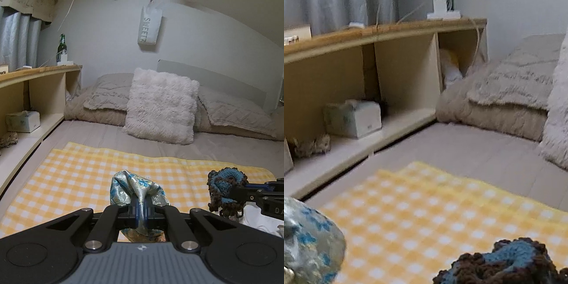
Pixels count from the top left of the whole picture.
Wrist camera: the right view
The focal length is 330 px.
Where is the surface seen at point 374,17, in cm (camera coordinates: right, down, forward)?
(-20.5, -47.3, 119.0)

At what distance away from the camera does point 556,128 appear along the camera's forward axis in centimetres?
71.4

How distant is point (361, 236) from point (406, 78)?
2.163 ft

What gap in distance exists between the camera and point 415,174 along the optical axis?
0.695m

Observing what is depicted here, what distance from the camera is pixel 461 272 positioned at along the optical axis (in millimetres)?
124

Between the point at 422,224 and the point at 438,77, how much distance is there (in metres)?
0.577

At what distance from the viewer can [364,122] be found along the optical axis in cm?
87.4

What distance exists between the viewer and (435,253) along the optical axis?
472 millimetres

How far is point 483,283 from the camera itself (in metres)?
0.115

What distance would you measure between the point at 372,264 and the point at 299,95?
1.927 feet

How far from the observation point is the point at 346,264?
45.6 cm

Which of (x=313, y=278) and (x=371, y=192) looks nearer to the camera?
(x=313, y=278)

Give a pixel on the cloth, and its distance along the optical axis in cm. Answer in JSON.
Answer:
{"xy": [564, 241], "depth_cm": 46.0}

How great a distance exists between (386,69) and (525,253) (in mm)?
1033

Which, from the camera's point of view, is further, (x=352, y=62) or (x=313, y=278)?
(x=352, y=62)

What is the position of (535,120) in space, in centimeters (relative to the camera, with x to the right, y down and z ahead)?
(27.6, -6.0, 82.7)

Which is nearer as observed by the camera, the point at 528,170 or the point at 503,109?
the point at 528,170

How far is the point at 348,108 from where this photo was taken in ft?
2.846
